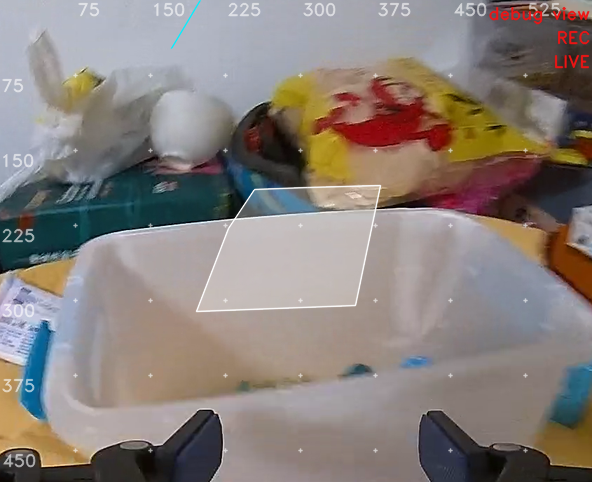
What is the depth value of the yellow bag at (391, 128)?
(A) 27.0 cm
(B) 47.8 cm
B

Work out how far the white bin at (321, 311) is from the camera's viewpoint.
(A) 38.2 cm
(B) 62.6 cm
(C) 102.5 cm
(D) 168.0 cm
A

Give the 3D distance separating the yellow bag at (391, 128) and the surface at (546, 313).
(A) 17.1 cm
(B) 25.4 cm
B

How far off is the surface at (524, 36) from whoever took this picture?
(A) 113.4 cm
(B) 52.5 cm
B

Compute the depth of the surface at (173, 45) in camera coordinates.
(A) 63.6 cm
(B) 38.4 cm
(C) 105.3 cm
A

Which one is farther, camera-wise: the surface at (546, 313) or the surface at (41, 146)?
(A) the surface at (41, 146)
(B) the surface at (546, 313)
A

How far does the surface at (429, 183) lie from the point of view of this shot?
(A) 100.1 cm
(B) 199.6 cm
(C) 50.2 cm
C

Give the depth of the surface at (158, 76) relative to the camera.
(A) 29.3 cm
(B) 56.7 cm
B

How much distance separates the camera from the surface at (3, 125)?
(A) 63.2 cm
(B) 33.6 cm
A

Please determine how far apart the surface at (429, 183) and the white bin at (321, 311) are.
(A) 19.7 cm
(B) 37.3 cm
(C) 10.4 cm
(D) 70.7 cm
A

